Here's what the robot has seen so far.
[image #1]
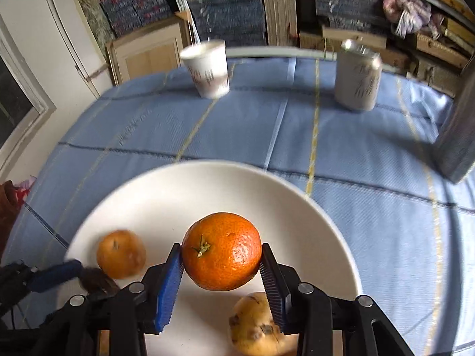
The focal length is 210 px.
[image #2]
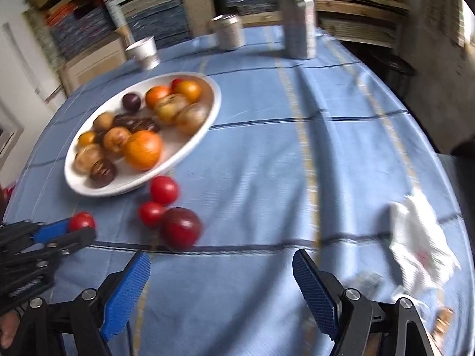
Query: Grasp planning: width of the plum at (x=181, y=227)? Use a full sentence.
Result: Edge to edge, the plum at (x=181, y=227) spans 3.7 cm.
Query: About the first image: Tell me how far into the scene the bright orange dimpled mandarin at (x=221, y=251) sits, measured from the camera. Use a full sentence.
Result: Looking through the camera, the bright orange dimpled mandarin at (x=221, y=251) is about 10.0 cm away.
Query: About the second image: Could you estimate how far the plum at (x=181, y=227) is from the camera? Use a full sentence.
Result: Measured from the camera, the plum at (x=181, y=227) is 16.6 cm away.
